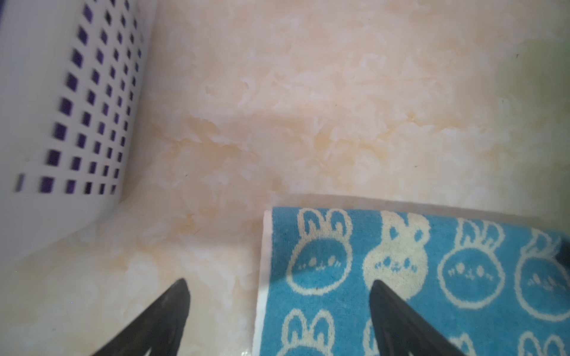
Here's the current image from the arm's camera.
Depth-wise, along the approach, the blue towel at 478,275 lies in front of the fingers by 4.2 centimeters.
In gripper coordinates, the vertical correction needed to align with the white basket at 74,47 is 9.6 centimeters up.
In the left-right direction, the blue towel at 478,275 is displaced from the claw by 15.5 centimeters right.
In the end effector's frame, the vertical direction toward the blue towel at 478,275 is down.
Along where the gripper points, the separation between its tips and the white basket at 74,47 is 3.8 centimeters.
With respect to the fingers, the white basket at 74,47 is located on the left.
